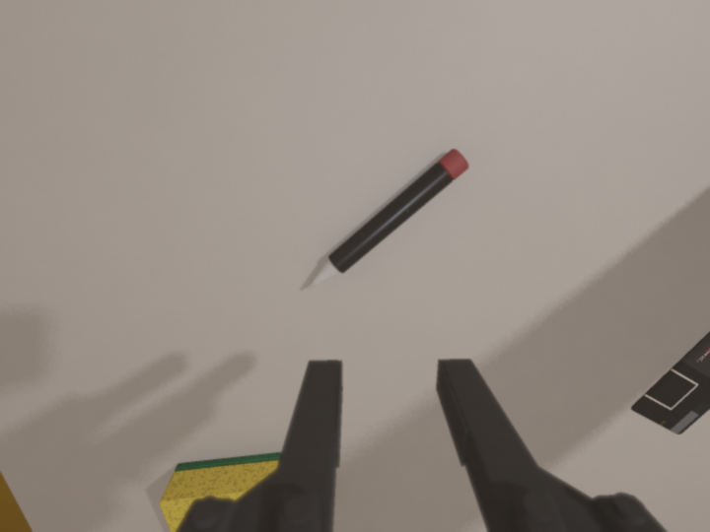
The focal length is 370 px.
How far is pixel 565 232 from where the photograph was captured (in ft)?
0.711

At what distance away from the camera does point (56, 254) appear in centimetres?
20.9

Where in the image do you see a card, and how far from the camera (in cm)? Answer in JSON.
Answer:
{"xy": [680, 391], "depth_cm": 26.4}

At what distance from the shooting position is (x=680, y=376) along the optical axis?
25.9cm

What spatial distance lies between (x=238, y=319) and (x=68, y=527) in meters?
0.238

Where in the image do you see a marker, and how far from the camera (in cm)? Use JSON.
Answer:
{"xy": [392, 215], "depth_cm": 19.5}

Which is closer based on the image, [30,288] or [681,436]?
[30,288]

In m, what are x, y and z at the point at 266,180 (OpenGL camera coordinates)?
(-0.048, 0.046, -0.199)

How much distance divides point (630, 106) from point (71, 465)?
423 millimetres

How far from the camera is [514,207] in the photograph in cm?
21.0

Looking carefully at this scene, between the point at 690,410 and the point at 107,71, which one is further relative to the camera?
the point at 690,410

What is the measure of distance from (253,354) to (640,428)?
0.949 feet

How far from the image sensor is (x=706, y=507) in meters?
0.313

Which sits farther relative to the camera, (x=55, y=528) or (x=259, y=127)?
(x=55, y=528)

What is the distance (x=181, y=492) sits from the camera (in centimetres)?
24.6

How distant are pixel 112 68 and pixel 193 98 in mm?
38

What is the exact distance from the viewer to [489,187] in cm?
20.5

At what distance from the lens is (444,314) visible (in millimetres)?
234

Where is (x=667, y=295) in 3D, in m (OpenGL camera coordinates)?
(0.199, -0.019, -0.235)
